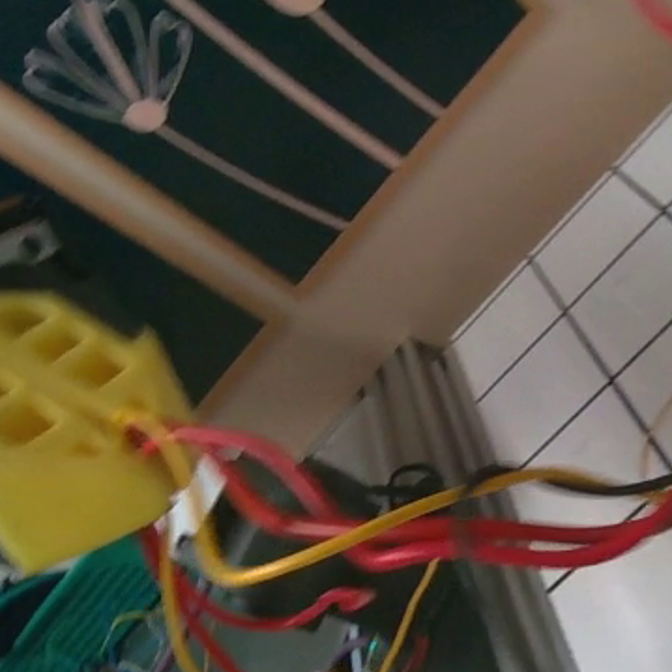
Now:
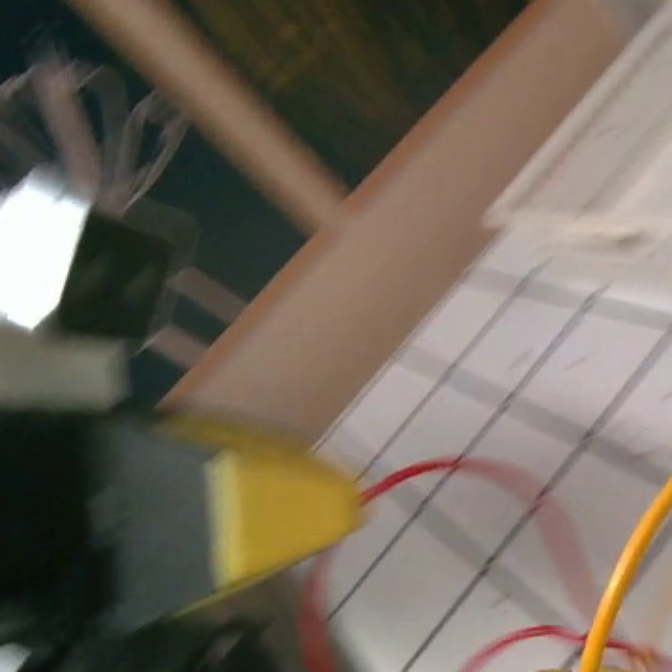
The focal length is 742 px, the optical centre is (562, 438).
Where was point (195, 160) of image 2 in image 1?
out of view
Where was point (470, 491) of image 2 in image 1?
[668, 375]
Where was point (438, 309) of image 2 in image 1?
[663, 120]
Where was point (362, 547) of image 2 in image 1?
[544, 411]
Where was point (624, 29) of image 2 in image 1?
out of view
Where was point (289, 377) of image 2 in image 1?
[490, 190]
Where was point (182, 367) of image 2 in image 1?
[380, 176]
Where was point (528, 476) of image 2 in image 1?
out of view
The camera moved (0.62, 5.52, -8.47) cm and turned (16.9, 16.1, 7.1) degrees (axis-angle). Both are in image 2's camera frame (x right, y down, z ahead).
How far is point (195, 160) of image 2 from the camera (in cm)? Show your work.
In image 1: out of view, so can't triangulate
Depth by eye ≈ 64.2 cm
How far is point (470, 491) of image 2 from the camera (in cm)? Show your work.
In image 1: (668, 375)
Lens distortion: small
With the camera's turn undone = (668, 375) rotated by (-16.9, -16.1, -7.1) degrees = (462, 598)
Disparity in y = 598 - 491 = 107 px
Pixels from centre = 598 - 438 = 160 px
Depth = (focal length · move down - pixels from centre · move ahead) / disparity = (742 · 5.52 - 160 · (-8.47)) / 107 = (4095.84 - (-1355.2)) / 107 = 5451.04 / 107 = 50.9 cm
